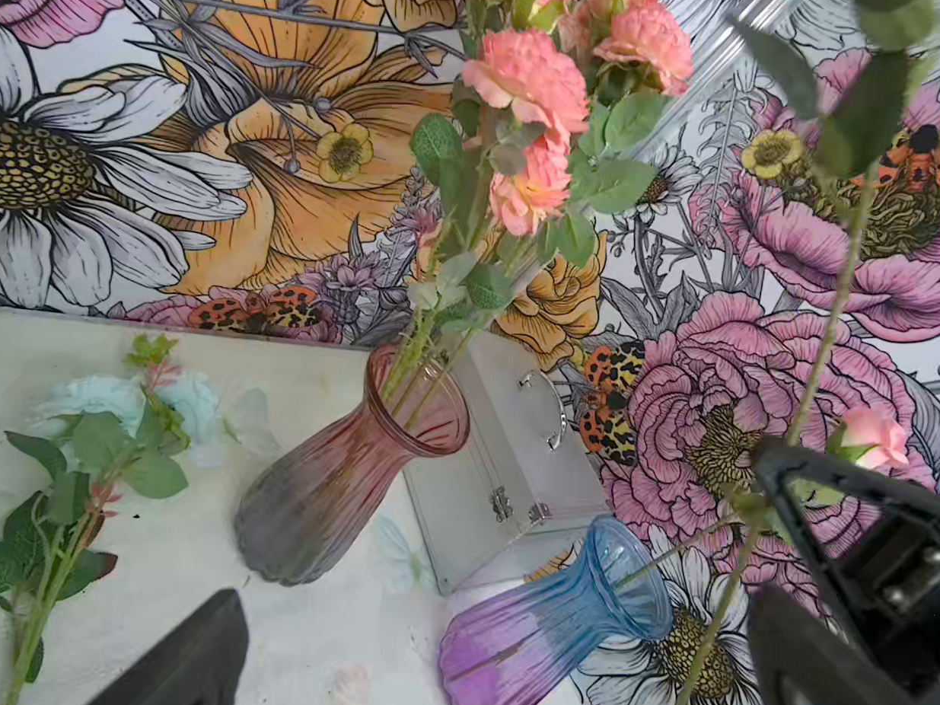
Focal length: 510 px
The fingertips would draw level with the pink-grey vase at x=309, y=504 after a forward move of 25 centimeters.
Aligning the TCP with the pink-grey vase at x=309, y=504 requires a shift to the left.
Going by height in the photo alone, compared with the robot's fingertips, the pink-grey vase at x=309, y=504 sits higher.
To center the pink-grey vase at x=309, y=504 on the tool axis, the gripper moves 16 centimeters to the left and 22 centimeters down.
